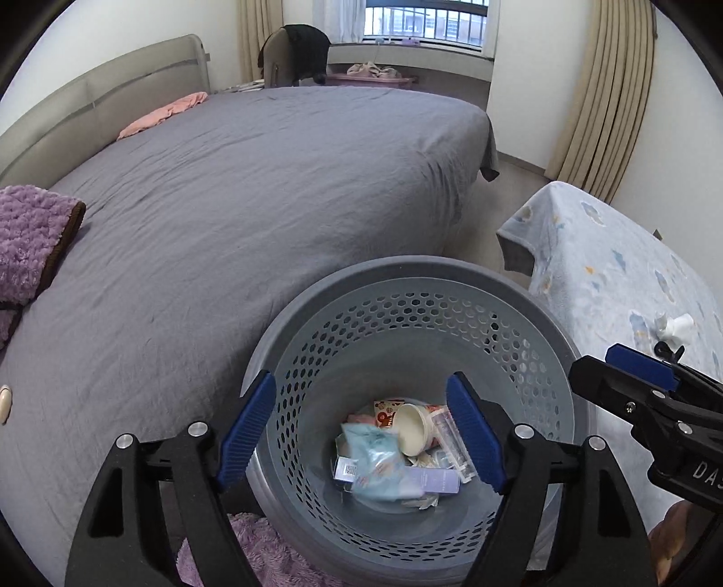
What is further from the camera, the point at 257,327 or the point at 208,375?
the point at 257,327

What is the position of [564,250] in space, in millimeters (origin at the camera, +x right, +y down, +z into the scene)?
(279, -72, 304)

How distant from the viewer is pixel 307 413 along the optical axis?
10.26 inches

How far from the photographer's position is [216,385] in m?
0.18

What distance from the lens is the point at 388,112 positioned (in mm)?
600

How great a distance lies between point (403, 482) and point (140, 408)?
28.0cm

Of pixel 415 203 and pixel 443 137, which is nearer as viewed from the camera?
pixel 415 203

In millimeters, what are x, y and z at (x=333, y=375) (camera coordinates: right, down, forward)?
(-31, 79, 294)

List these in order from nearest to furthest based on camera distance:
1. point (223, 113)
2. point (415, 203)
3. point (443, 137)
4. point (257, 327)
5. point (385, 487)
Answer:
1. point (257, 327)
2. point (385, 487)
3. point (415, 203)
4. point (443, 137)
5. point (223, 113)

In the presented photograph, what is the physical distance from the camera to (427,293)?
266 mm

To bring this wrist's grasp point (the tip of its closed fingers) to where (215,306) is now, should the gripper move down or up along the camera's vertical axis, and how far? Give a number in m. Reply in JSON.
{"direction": "up", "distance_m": 0.031}

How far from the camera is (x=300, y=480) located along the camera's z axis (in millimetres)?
183

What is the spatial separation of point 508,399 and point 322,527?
22.7cm

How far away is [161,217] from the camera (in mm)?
278

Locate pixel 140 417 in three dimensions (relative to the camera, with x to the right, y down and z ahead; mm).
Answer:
(-163, 85, 142)

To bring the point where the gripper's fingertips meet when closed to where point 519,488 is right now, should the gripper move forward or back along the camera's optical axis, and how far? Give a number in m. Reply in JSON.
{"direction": "back", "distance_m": 0.083}

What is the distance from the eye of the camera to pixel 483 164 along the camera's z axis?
0.99 meters

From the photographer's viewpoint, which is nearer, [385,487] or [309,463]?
[309,463]

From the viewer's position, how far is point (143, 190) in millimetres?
350

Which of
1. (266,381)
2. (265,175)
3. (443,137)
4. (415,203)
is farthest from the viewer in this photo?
(443,137)

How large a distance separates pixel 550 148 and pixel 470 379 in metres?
1.96

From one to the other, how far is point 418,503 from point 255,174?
48.9 centimetres

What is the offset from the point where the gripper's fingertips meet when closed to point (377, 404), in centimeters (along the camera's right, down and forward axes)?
(2.3, 12.0, 27.2)

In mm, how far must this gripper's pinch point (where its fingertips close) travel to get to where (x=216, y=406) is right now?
129

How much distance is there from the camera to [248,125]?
0.55 m

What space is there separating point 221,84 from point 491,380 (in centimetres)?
274.0

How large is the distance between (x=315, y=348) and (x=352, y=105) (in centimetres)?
72.4
